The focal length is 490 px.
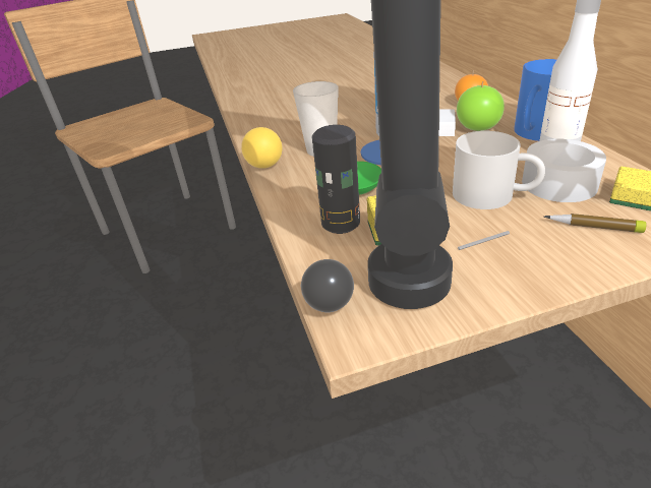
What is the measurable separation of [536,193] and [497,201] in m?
0.07

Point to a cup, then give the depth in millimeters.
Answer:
[315, 108], 783 millimeters

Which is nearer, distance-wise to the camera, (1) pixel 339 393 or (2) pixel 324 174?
(1) pixel 339 393

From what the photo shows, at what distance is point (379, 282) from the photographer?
516 mm

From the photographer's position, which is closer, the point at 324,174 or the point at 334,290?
the point at 334,290

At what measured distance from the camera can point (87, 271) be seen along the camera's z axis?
1.86 metres

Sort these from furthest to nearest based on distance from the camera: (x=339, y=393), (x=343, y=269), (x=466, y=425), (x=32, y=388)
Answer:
1. (x=32, y=388)
2. (x=466, y=425)
3. (x=343, y=269)
4. (x=339, y=393)

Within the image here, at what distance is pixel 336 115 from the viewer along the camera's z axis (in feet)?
2.67

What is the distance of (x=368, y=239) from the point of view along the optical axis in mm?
633

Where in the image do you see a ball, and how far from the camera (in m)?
[261, 147], 0.779 m

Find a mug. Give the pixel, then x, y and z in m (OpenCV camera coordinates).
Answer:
(489, 172), at (0.216, -0.094, 0.633)

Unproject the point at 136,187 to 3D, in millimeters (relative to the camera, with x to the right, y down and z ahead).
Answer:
(-905, -272, 2390)

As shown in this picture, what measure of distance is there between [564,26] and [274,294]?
1.14 meters

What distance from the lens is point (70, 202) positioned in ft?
7.61

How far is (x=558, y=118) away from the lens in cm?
71.7

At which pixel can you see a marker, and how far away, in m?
(601, 222), 0.598 m

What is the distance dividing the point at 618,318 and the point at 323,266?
1.05 metres

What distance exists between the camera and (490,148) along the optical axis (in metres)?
0.70

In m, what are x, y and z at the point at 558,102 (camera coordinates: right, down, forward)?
(0.344, -0.209, 0.706)

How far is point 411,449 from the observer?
1161 mm

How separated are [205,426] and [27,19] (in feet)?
4.61
